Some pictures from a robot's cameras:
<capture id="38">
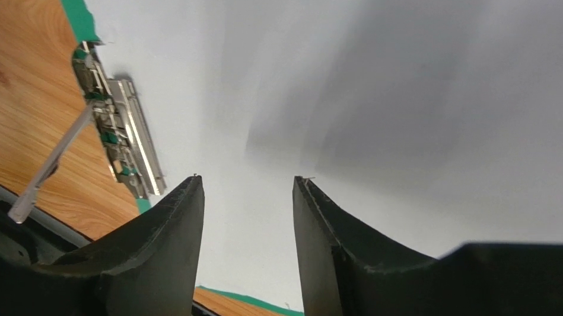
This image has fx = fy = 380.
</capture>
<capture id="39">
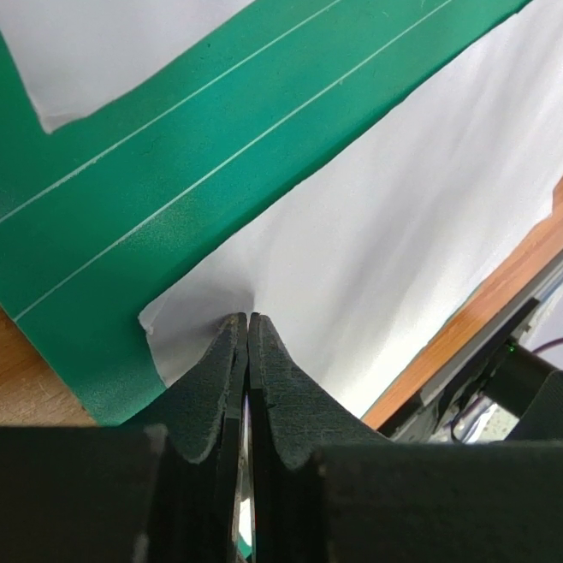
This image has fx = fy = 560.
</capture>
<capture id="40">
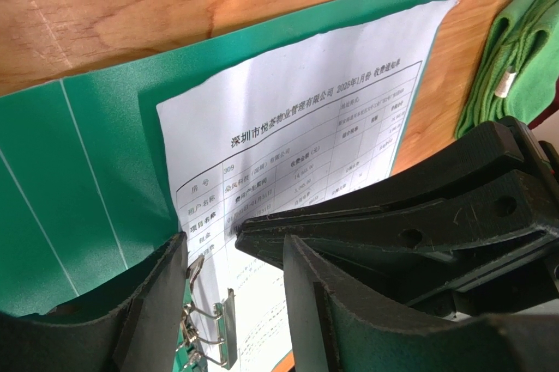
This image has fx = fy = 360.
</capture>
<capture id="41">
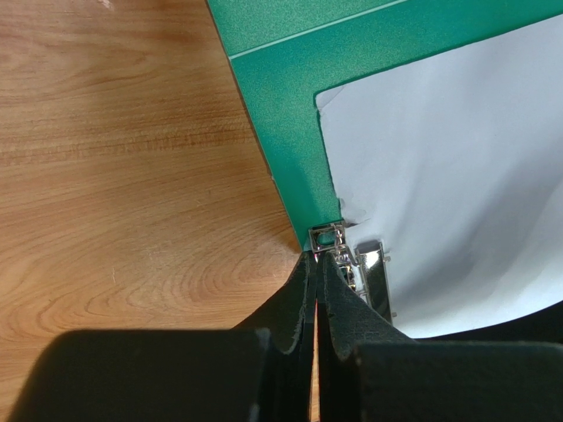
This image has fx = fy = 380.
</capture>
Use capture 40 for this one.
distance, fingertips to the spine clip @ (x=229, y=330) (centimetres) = 9.9
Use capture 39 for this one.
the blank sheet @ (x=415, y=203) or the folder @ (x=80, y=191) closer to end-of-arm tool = folder
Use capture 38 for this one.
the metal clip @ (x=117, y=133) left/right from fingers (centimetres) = left by 6.8
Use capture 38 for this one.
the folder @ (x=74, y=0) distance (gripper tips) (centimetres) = 12.0
